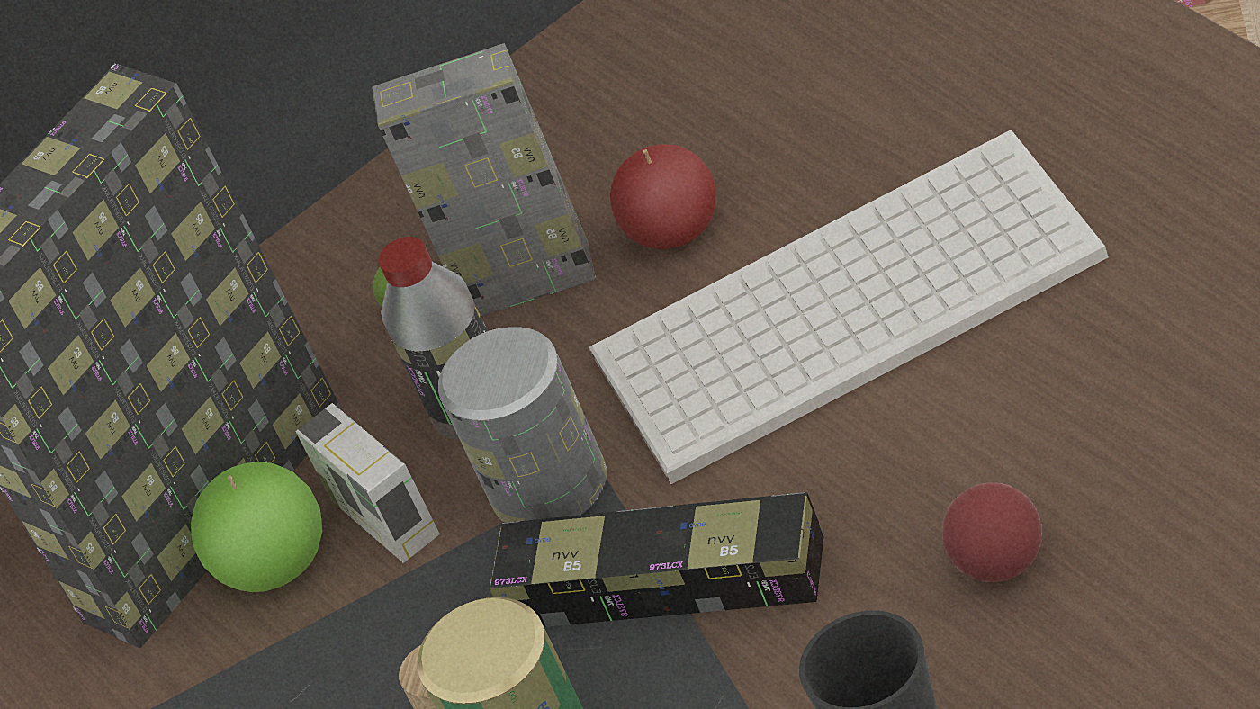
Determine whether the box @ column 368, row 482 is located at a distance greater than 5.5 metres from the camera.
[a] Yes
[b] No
b
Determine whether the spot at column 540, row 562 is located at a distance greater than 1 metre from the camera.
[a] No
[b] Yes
b
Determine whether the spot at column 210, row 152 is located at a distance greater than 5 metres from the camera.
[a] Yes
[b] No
b
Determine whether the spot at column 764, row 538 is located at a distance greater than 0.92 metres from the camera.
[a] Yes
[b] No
a
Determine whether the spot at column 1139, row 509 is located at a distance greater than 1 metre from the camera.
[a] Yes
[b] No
a
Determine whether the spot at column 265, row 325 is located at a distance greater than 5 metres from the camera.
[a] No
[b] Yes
a
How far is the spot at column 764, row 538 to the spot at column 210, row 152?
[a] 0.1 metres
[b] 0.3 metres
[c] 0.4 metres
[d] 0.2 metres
c
